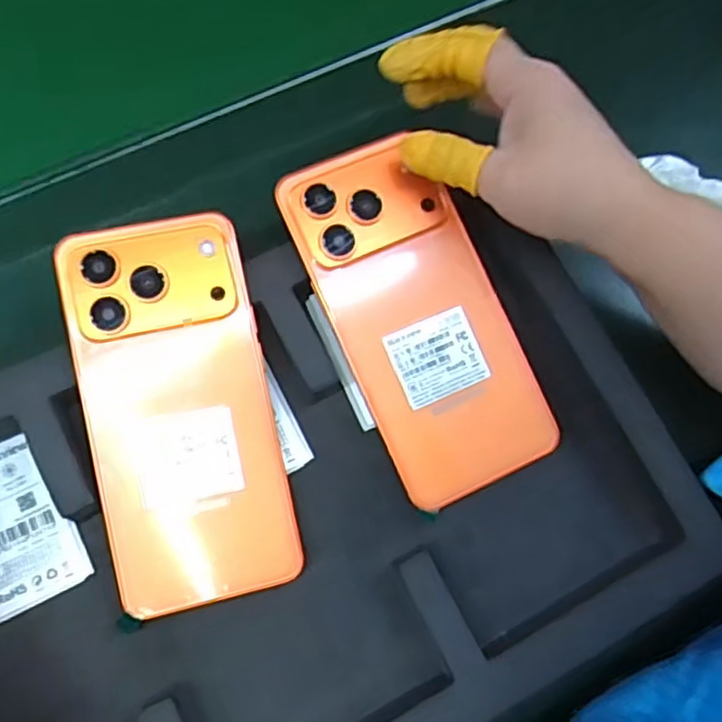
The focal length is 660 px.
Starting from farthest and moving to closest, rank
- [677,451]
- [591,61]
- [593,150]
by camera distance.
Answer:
1. [591,61]
2. [677,451]
3. [593,150]

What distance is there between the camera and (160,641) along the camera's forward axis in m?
0.27

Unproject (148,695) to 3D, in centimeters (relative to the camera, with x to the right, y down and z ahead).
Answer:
(-8.7, 13.7, 26.9)

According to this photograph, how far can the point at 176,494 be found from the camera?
27.8 centimetres

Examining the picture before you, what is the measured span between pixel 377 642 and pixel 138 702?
100mm

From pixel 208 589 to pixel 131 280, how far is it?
134 mm

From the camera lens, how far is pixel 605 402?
0.29 meters

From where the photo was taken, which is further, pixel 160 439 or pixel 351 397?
pixel 351 397

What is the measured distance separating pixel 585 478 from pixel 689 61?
9.78 inches

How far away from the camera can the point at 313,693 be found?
0.895 feet

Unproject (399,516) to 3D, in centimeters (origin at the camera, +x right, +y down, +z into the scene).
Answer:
(1.7, 6.9, 29.4)

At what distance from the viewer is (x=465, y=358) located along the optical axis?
0.30 meters

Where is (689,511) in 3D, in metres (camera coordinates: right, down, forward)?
(0.142, 0.065, 0.285)

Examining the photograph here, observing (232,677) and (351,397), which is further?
(351,397)

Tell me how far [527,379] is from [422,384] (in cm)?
4.9

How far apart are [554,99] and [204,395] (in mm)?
188

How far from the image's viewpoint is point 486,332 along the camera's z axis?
0.30m

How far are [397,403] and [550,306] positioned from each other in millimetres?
84

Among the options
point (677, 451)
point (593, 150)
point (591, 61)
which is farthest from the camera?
point (591, 61)

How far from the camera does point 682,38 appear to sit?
37.1 centimetres

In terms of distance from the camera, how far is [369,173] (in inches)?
11.84

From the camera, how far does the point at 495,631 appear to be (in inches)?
11.35

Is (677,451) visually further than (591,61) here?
No
